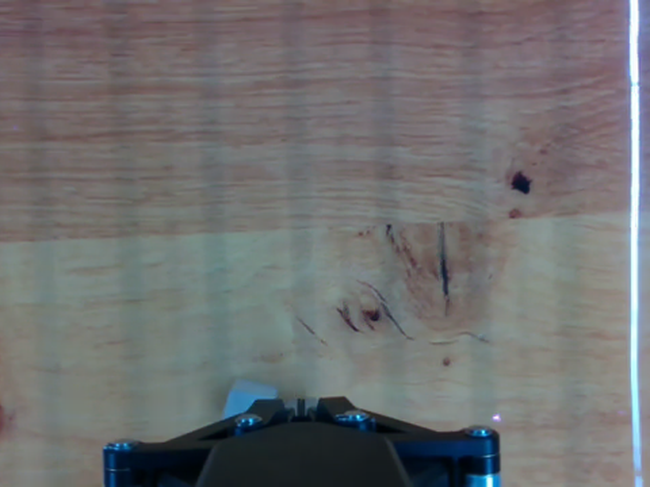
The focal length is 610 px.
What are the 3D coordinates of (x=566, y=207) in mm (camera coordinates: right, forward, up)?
(109, 282, 16)

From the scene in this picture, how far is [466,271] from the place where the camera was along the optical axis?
28.2cm

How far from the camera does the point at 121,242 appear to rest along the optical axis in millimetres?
281

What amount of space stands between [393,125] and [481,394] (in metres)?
0.13

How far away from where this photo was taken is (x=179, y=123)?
0.921 ft

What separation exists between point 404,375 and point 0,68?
0.23 meters

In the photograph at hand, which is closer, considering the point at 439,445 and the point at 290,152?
the point at 439,445

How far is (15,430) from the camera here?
0.28 metres

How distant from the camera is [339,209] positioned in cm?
28.2

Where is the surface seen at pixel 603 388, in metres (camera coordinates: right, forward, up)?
(0.126, 0.282, -0.066)

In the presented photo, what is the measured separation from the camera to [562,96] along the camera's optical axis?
0.28m

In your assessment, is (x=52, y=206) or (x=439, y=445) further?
(x=52, y=206)

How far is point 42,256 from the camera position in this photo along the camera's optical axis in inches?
11.06

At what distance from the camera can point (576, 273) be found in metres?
0.28

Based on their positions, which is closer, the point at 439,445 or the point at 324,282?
the point at 439,445

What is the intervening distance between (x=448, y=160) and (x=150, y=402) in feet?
0.58

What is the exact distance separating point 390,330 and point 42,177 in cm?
17.6

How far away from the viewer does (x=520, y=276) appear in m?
0.28

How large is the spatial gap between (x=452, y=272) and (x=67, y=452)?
0.20m

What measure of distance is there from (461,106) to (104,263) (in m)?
0.18

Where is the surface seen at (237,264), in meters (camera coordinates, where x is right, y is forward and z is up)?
(-0.040, 0.282, -0.010)
